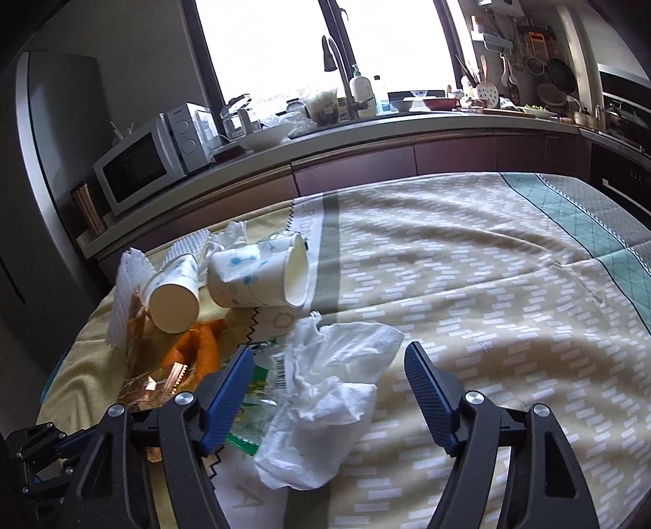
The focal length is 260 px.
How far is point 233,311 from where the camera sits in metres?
0.23

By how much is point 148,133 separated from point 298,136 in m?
0.53

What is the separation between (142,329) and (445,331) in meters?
0.26

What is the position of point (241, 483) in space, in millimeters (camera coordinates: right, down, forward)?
(-48, 121, 98)

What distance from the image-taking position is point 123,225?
57.9cm

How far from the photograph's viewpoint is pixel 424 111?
0.95 meters

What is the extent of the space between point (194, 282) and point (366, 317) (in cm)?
17.4

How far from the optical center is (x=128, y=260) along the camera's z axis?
0.672ft

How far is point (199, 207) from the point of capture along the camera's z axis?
616 millimetres

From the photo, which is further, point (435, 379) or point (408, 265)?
point (408, 265)

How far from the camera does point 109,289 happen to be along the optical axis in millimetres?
664

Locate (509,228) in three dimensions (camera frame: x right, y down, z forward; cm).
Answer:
(19.7, -4.3, 22.2)

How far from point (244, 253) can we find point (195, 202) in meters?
0.50

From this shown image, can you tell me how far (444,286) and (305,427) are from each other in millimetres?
147

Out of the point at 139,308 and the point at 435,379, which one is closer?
the point at 435,379

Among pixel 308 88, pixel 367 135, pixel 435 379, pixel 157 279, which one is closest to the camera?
pixel 435 379

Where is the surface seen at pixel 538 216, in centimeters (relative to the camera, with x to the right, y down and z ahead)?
(26.3, -6.6, 23.1)

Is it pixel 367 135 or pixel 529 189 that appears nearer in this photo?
pixel 529 189

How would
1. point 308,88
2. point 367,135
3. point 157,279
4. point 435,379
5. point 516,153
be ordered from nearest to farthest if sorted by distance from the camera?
point 435,379
point 157,279
point 367,135
point 516,153
point 308,88

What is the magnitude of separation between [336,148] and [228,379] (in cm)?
63.6

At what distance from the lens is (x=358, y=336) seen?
14.3 cm

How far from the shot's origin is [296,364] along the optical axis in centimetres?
13.0

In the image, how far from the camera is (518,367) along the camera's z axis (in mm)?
111
